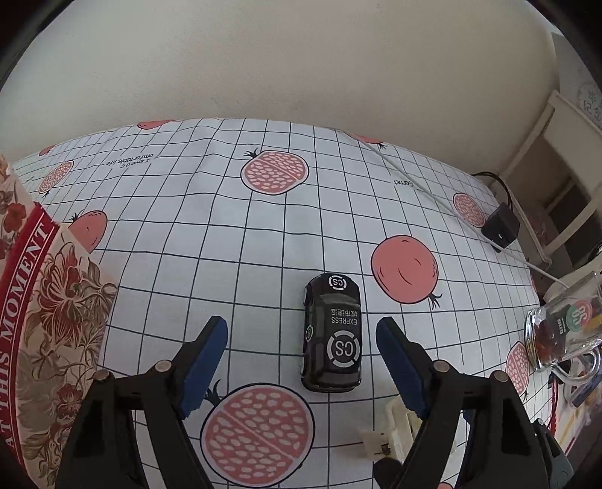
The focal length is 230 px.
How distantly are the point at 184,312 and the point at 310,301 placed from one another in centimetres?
8.0

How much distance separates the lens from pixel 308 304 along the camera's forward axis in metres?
0.136

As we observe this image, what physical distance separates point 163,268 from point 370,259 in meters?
0.155

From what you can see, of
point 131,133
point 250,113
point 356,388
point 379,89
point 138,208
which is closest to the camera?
point 356,388

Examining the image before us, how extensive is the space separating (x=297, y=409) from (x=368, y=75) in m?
0.390

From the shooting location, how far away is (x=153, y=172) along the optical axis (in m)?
0.187

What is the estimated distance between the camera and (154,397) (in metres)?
0.054

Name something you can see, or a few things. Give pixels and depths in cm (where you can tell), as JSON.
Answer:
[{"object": "black toy car", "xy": [332, 333], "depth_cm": 11.2}, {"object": "red band", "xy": [22, 279]}]

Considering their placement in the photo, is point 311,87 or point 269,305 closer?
point 269,305

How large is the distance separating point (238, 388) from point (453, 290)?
19.0 centimetres

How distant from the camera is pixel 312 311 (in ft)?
0.421

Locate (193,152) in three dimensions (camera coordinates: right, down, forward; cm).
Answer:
(-11.4, -11.3, 20.9)

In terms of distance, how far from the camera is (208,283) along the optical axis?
0.471 ft

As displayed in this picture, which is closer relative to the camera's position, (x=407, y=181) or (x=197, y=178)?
(x=197, y=178)

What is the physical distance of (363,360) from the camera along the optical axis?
0.135 meters

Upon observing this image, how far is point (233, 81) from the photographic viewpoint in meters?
0.254

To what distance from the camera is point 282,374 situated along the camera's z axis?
0.123 metres

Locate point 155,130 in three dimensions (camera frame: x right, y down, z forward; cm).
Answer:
(-19.1, -17.0, 22.7)
